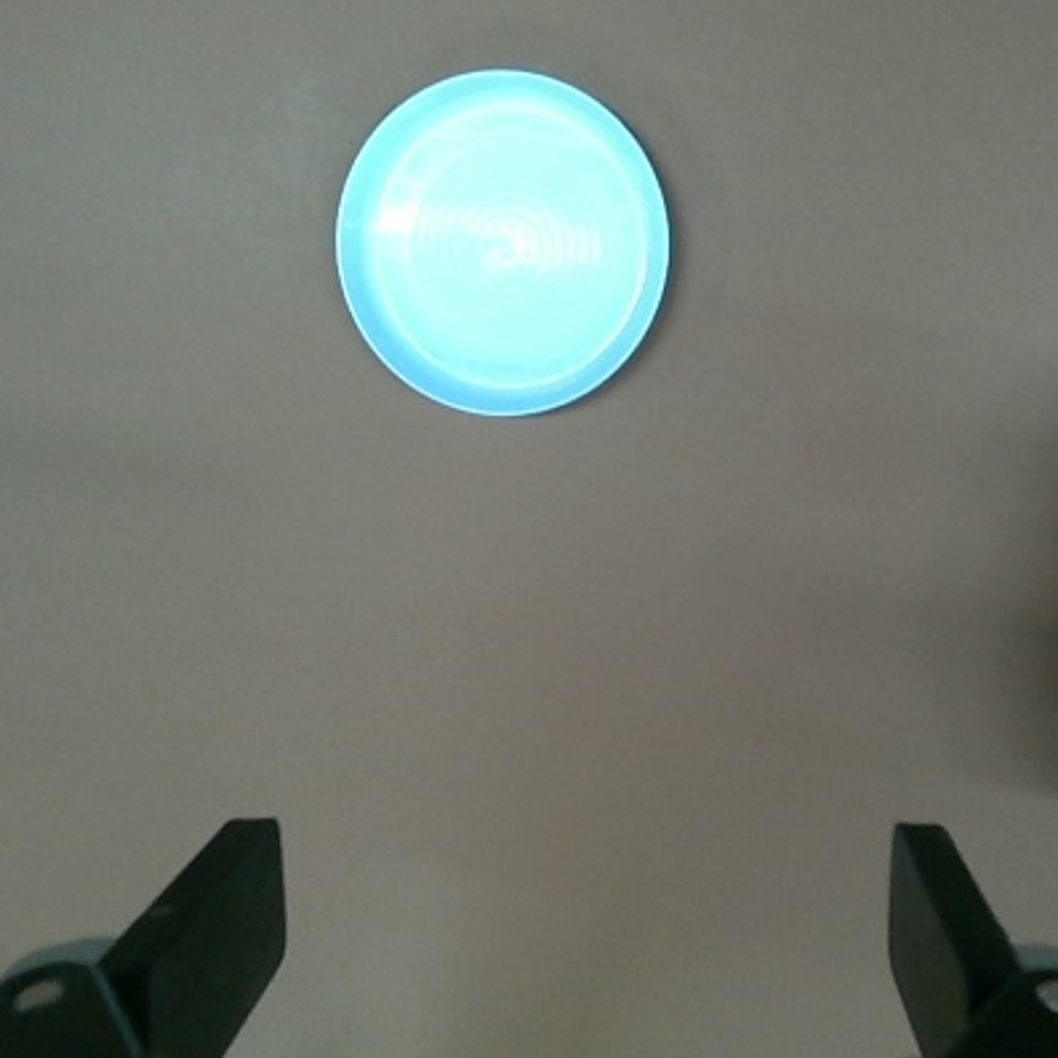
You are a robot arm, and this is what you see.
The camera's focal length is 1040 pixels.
is the blue plate at (502,206) over 33 centimeters wide
[a] No [b] Yes

a

